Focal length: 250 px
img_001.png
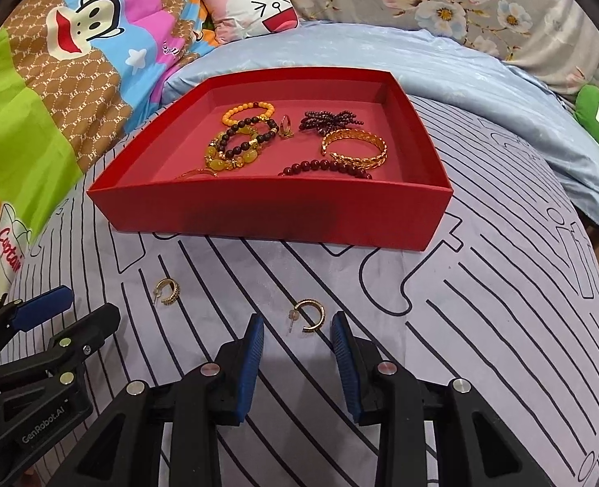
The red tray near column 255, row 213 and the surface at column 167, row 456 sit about 5.7 inches from each other.
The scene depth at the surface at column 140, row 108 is 14.3 inches.
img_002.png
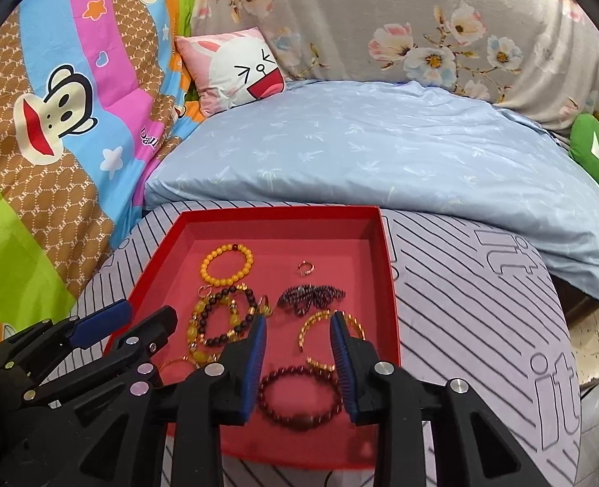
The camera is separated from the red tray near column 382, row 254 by 9.0 inches.
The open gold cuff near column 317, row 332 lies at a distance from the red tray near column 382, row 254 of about 3.7 inches.
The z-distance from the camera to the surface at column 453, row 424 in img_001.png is 1.9 inches.
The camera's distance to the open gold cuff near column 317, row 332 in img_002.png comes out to 8.6 inches.
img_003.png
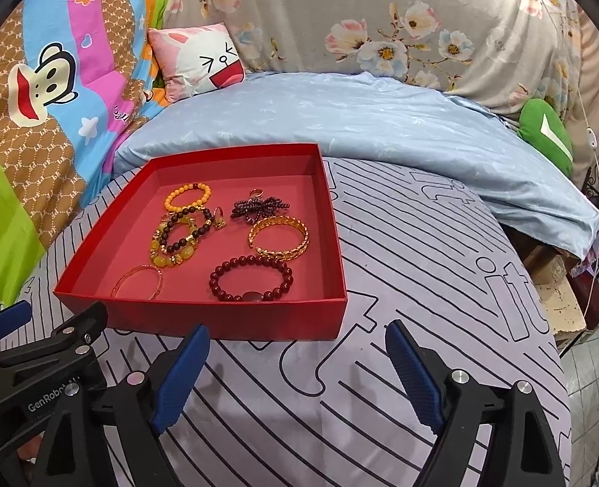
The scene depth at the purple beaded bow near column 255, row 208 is 10.6 inches.
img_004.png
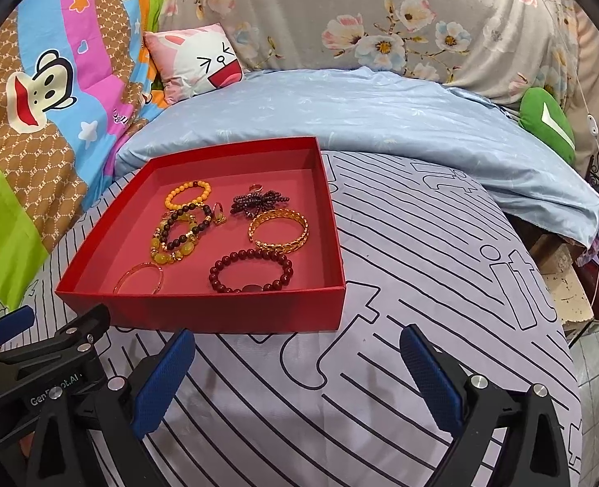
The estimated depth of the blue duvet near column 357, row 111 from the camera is 18.2 inches.
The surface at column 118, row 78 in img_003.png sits 16.2 inches from the camera.
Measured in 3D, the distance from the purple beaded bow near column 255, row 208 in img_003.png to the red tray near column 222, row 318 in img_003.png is 5.8 inches.
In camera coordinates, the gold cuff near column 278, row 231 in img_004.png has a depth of 9.9 inches.
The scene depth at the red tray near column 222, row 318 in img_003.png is 5.8 inches.
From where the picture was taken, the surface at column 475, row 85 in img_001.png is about 12.1 inches away.
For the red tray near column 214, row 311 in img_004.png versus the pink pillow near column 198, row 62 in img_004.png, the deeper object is the pink pillow.
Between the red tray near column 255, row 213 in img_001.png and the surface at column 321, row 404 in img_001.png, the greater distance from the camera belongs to the red tray near column 255, row 213 in img_001.png.
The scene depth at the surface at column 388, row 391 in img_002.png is 2.5 inches.
